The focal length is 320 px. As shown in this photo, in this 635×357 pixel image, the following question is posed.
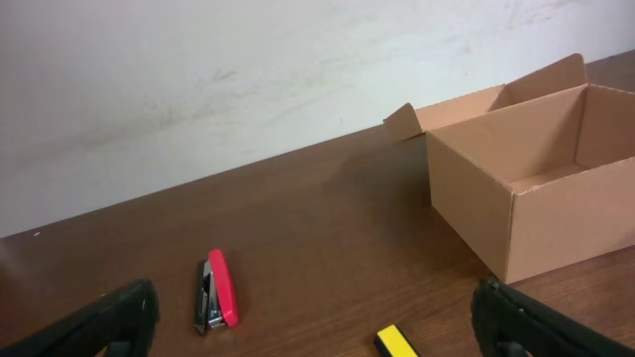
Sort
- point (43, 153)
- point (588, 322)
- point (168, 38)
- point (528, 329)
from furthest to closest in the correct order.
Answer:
point (43, 153), point (168, 38), point (588, 322), point (528, 329)

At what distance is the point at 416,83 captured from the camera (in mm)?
626

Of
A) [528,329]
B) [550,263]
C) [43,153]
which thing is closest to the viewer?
[528,329]

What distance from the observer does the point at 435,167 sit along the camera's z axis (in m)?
0.35

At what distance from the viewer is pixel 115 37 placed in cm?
50.0

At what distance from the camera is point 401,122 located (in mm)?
411

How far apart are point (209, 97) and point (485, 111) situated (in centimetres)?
45.2

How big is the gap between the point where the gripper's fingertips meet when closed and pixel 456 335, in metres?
0.21

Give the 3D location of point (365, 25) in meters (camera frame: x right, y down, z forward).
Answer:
(0.083, -0.270, 0.561)

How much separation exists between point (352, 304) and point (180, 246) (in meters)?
0.27

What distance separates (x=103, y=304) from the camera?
0.243 ft

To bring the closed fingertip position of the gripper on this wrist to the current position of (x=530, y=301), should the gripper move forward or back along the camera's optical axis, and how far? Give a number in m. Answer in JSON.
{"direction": "back", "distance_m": 0.020}

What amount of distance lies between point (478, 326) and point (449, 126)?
0.29m

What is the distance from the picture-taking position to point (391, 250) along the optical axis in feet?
1.13

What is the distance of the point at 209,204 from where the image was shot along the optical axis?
52.9cm

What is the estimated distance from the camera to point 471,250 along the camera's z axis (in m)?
0.32

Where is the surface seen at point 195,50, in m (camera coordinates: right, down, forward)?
(-0.202, -0.214, 0.530)

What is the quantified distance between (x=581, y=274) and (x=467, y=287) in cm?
9.3

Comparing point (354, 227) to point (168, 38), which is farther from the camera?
point (168, 38)

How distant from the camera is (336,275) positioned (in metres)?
0.33

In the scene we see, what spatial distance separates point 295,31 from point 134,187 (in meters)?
0.42

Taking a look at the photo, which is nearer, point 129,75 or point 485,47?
point 129,75

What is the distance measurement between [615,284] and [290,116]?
50.1 cm

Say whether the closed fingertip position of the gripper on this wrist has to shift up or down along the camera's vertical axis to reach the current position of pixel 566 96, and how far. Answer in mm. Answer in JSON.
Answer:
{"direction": "up", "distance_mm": 125}

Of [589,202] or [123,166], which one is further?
[123,166]

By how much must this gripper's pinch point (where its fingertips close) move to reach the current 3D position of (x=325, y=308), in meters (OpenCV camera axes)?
(0.008, 0.087, 0.205)

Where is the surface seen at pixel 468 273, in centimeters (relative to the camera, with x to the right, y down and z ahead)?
(13.9, 8.7, 29.6)
